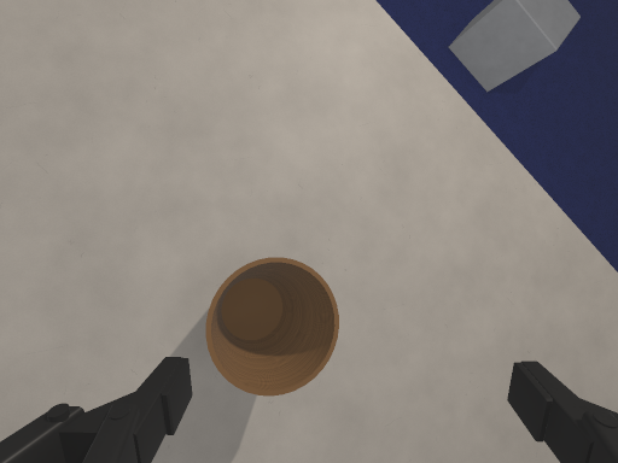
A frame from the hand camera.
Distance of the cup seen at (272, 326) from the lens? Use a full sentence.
The cup seen at (272, 326) sits 29.7 centimeters from the camera.
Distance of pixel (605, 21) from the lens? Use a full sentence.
Pixel (605, 21) sits 186.9 centimeters from the camera.
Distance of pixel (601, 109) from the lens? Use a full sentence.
Pixel (601, 109) sits 179.6 centimeters from the camera.
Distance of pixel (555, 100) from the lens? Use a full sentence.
Pixel (555, 100) sits 170.2 centimeters from the camera.
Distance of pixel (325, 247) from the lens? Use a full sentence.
Pixel (325, 247) sits 32.2 centimeters from the camera.
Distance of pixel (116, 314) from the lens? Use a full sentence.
Pixel (116, 314) sits 26.7 centimeters from the camera.
